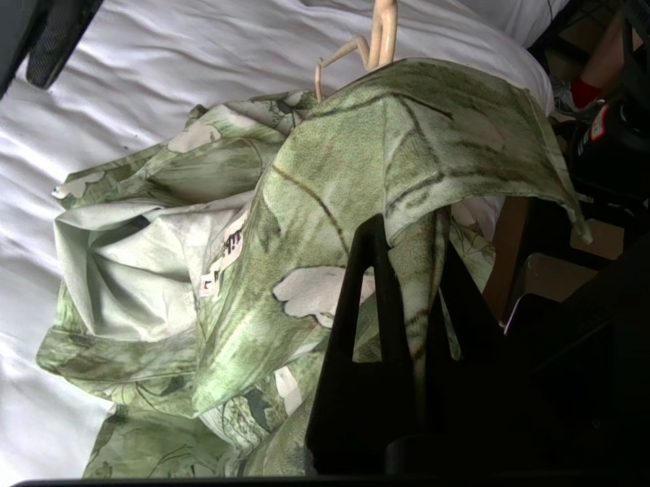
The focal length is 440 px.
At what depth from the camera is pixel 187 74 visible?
1.469 feet

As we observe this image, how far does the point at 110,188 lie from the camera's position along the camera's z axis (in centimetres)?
36.2

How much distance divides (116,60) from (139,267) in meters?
0.266

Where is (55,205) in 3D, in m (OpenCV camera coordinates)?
(-0.214, -0.030, 0.366)

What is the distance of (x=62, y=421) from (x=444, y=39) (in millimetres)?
566

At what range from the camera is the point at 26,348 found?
31.7cm

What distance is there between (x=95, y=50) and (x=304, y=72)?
0.203 m

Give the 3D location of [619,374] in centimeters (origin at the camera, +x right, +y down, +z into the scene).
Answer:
(13.9, 6.2, 19.4)

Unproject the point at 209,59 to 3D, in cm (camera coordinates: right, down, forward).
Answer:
(-11.7, -18.9, 46.1)

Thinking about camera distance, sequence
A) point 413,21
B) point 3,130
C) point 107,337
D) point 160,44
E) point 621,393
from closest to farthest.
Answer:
point 621,393 < point 107,337 < point 3,130 < point 160,44 < point 413,21

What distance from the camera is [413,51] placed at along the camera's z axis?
0.534 metres

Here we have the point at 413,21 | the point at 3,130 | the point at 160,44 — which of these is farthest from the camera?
the point at 413,21

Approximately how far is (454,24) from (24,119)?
507 millimetres

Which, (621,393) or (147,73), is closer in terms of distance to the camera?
(621,393)

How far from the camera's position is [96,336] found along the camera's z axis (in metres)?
0.278

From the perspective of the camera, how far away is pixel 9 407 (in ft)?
0.984

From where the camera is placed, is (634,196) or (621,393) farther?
(634,196)

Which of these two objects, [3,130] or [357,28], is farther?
[357,28]

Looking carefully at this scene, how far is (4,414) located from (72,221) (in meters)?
0.145

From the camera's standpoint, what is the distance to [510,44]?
60.9cm

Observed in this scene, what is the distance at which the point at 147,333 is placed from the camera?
27.8cm

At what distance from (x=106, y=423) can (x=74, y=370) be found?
0.045 meters

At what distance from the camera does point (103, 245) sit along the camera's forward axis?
0.899 ft
